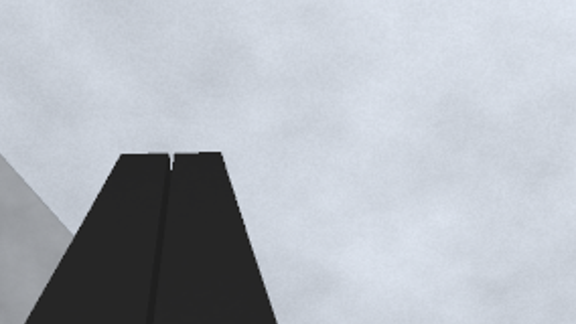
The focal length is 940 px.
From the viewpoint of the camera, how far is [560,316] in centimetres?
29.7

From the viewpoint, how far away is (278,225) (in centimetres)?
27.7

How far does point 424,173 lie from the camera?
266 mm

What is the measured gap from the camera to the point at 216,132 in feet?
0.85

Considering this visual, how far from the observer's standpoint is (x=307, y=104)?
0.831ft

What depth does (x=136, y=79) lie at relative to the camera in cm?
24.9

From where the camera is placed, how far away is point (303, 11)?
238 millimetres
